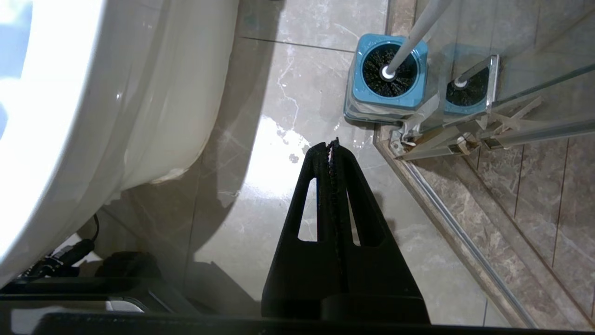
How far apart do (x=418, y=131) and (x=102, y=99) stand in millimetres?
393

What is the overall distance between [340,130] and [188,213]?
13.96 inches

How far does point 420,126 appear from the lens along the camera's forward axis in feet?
1.42

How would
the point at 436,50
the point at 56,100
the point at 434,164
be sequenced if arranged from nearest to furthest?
the point at 56,100 < the point at 436,50 < the point at 434,164

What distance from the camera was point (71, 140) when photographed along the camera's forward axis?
20.2 centimetres

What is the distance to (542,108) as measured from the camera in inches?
8.55

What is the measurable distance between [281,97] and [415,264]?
16.36 inches

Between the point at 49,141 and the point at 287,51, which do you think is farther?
the point at 287,51

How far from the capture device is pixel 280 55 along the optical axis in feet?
1.98

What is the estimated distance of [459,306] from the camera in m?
0.55

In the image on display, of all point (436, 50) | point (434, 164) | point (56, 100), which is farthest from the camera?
point (434, 164)

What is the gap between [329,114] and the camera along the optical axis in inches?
23.31

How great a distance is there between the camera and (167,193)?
0.62 m

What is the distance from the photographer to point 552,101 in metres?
0.21

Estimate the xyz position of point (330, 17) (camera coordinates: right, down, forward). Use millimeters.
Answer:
(68, -301, 599)

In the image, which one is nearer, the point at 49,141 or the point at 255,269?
the point at 49,141

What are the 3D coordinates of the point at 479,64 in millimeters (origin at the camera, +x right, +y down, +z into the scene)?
(181, -101, 291)

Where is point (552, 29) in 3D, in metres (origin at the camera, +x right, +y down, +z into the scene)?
(0.182, -0.097, 0.208)

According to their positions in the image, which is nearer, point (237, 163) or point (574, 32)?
point (574, 32)

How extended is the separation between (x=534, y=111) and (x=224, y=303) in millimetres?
583

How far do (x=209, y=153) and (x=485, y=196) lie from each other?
20.65 inches

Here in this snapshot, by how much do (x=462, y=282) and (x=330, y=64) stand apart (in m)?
0.49

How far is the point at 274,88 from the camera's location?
0.60 meters
